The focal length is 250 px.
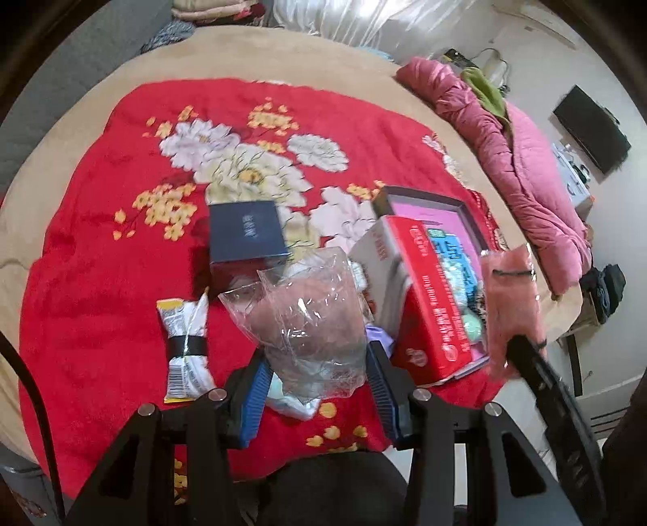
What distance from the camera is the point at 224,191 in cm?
29.8

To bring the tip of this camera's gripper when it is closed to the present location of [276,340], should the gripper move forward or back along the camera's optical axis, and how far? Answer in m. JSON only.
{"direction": "back", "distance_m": 0.039}

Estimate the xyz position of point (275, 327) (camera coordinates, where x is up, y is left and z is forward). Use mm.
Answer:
(-16, 17, 90)

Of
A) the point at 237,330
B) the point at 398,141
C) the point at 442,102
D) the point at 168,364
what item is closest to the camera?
the point at 168,364

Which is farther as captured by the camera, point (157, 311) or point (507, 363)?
point (157, 311)

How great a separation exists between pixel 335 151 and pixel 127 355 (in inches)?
17.72

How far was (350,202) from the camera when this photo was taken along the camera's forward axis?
1.177ft

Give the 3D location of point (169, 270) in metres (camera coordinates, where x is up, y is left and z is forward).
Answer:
(0.013, 0.167, 0.238)

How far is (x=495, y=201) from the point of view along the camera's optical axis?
24.11 inches

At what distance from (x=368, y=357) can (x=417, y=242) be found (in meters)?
0.182

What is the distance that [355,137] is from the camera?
45.8cm

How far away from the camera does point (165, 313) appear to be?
0.208 metres

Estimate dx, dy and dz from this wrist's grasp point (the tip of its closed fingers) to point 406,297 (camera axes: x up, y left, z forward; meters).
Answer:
(0.020, -0.081, 0.096)

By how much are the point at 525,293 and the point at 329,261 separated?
0.133 meters

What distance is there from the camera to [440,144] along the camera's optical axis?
1.992 feet

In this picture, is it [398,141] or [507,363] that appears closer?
[507,363]

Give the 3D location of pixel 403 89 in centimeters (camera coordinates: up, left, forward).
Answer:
(88.8, -37.9, 83.7)

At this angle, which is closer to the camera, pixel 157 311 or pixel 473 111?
pixel 157 311

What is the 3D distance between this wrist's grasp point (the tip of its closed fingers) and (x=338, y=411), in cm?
14.2

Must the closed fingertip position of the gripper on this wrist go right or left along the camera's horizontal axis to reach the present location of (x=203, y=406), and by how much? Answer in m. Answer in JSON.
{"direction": "left", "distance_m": 0.039}

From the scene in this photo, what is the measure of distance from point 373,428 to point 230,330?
0.190 meters

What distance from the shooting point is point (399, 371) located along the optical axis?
92mm

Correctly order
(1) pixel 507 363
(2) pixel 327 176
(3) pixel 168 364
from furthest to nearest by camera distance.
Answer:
(2) pixel 327 176 > (3) pixel 168 364 > (1) pixel 507 363

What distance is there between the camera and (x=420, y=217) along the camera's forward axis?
405mm

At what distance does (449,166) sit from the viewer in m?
0.533

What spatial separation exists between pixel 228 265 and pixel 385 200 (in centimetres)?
25.8

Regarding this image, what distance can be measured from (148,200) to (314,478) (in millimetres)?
389
